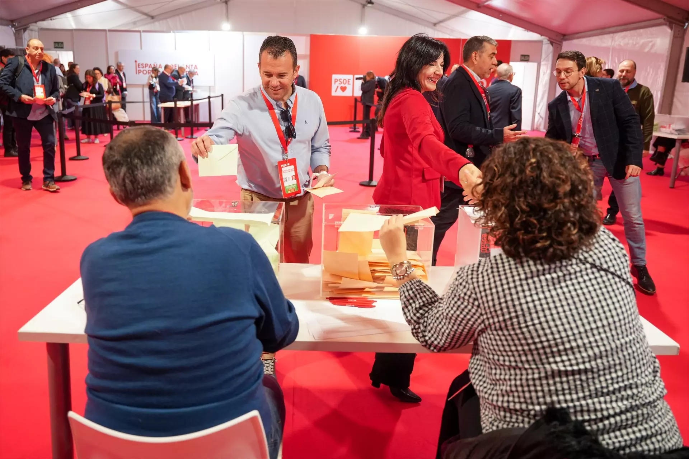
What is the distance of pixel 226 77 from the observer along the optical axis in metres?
15.6

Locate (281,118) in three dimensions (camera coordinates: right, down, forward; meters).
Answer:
(-0.30, -0.52, 2.57)

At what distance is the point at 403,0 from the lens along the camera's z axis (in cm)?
1535

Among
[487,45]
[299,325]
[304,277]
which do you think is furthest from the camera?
[487,45]

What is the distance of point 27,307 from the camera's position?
328cm

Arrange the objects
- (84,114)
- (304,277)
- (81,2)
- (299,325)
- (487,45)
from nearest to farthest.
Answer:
1. (299,325)
2. (304,277)
3. (487,45)
4. (84,114)
5. (81,2)

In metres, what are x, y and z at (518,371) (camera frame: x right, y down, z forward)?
(0.38, 0.31, 1.20)

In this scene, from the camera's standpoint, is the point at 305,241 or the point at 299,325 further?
the point at 305,241

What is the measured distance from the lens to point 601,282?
1184 millimetres

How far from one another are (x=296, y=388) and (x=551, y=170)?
1757 millimetres

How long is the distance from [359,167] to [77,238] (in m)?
4.75

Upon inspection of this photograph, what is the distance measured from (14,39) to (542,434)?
16.9m

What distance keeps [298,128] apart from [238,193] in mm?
4102

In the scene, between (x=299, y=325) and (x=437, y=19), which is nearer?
(x=299, y=325)

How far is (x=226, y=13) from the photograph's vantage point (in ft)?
51.9

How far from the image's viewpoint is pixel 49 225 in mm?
4957

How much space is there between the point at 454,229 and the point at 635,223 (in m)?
1.60

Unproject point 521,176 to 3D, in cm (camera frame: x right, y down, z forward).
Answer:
(39, -12, 121)

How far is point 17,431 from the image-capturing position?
2176 mm

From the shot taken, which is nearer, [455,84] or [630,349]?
[630,349]

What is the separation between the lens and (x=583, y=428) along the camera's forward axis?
111cm

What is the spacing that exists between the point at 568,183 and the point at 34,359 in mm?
2642

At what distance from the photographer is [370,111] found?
13430 millimetres
